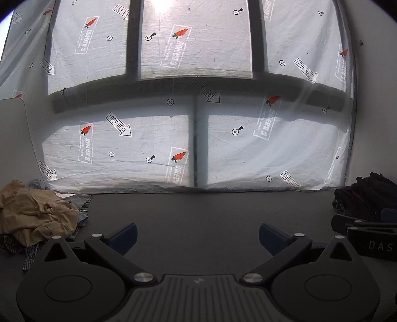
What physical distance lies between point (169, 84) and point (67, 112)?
1.712 ft

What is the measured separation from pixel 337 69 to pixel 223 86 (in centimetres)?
63.0

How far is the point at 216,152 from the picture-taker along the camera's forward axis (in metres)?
0.80

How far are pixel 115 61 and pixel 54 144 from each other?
51.5 centimetres

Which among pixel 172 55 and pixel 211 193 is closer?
pixel 172 55

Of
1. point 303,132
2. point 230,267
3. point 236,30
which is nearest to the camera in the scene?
point 230,267

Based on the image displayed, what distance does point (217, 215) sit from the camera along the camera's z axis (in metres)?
0.70

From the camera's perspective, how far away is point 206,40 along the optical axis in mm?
624

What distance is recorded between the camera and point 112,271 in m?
0.06

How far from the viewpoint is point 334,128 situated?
730 mm

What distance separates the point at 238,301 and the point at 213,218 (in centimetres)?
63.7

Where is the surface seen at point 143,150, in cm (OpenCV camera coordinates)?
(-24.5, -13.4, 81.0)

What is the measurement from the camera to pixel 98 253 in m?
0.07

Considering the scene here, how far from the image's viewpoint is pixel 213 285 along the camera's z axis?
0.187ft

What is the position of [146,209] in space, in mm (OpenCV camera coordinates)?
(-211, 117, 736)

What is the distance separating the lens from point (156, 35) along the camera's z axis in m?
0.61

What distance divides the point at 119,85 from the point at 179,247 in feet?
2.25

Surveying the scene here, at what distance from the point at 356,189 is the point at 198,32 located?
3.008ft

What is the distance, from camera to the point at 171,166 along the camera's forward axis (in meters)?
0.84

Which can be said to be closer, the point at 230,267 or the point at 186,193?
the point at 230,267

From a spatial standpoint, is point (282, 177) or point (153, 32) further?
point (282, 177)

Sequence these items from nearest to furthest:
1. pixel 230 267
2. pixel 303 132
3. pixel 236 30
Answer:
pixel 230 267 < pixel 236 30 < pixel 303 132

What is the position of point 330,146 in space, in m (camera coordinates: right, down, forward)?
(0.682, -0.174, 0.771)
